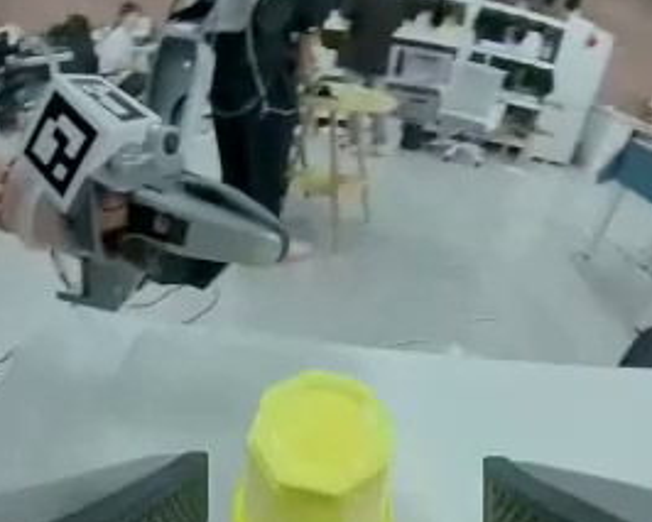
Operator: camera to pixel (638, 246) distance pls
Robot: 2.35 meters
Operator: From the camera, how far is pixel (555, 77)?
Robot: 3.17 meters
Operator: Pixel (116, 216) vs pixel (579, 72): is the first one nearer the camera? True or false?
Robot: true
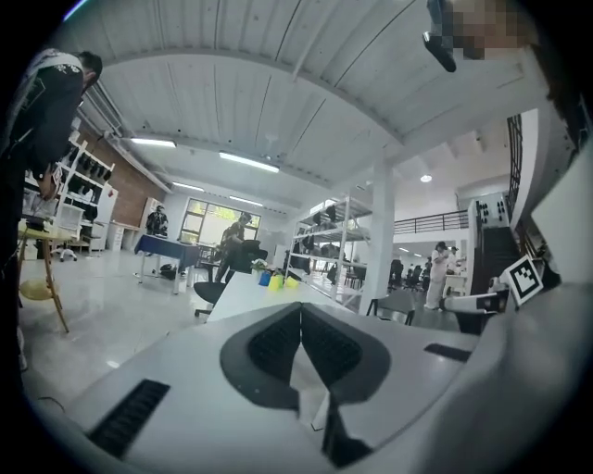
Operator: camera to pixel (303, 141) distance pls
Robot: 2.21 meters
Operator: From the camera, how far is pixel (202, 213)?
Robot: 4.63 meters
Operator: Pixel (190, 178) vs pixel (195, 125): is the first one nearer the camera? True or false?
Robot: false
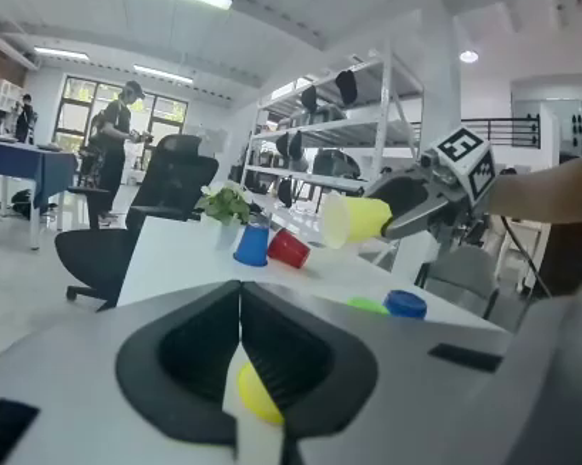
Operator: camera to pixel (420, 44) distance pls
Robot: 1.88 meters
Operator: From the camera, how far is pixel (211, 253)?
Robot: 0.42 meters
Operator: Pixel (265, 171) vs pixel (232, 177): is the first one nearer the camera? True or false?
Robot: true
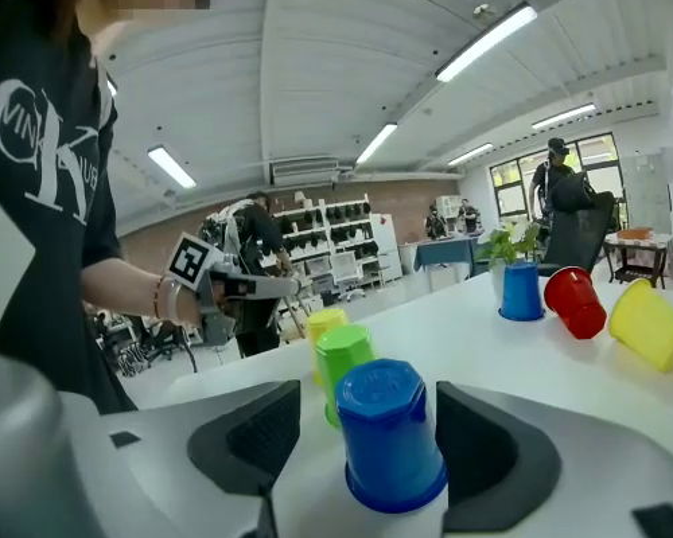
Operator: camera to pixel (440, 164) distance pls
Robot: 4.73 meters
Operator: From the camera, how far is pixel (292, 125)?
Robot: 2.77 meters
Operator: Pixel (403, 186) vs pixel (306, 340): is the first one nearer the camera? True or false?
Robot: false
